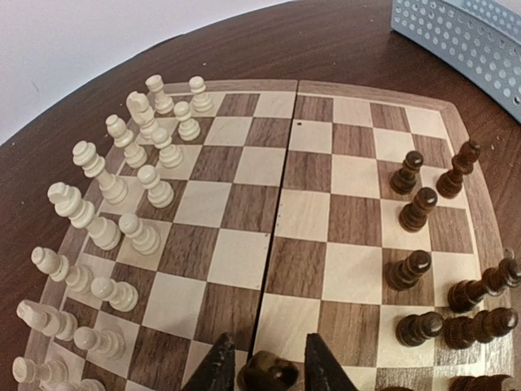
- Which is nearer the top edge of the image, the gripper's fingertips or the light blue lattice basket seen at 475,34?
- The light blue lattice basket seen at 475,34 is closer to the top edge than the gripper's fingertips.
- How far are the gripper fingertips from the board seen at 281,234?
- Around 6.3 centimeters, I'd say.
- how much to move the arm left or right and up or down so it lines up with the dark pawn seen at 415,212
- Needs 7.5 centimeters to the right and 2.9 centimeters up to point at the dark pawn seen at 415,212.
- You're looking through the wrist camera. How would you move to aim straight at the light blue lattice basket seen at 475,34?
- It needs 23.1 centimeters to the right and 17.5 centimeters up.
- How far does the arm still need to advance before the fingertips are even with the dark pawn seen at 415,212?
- 5.4 centimeters.
